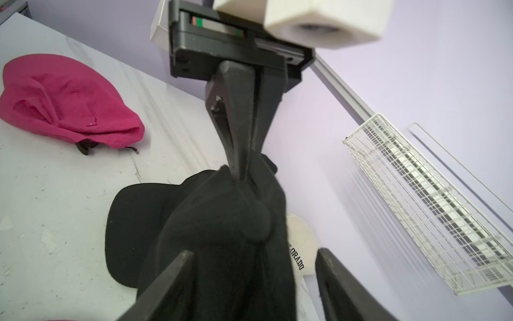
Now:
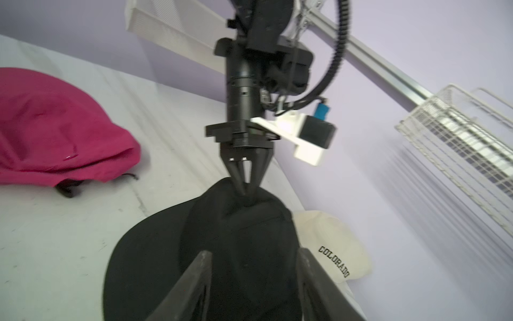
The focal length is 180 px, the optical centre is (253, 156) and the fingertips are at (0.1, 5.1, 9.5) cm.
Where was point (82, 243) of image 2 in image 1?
[89, 188]
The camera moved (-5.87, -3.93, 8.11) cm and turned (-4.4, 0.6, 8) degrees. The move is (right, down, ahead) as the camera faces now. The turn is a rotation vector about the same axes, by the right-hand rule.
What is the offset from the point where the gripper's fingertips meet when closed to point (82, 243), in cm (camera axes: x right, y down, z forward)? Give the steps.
In image 1: (89, 188)
Lens distortion: small
Without the rotation = (89, 188) rotated by (4.4, -0.6, -8) degrees = (93, 197)
Shift in y = 197 - 243 = -46 px
Pixels from centre = 197 - 156 = 41 px
Depth = (focal length * move down - pixels from centre * move ahead) / shift = (180 * (-3.93) - 41 * 8.11) / (-46) = (-707.4 - 332.51) / (-46) = -1039.91 / (-46) = 22.6 cm
Right of the camera ~ -21.5 cm
Down from the camera ~ 10.2 cm
Offset = (right, down, depth) - fingertips = (-21.5, 10.2, 22.6) - (0.1, 5.1, 9.5) = (-21.6, 5.1, 13.1) cm
If I closed now, would that point be between the fingertips? no
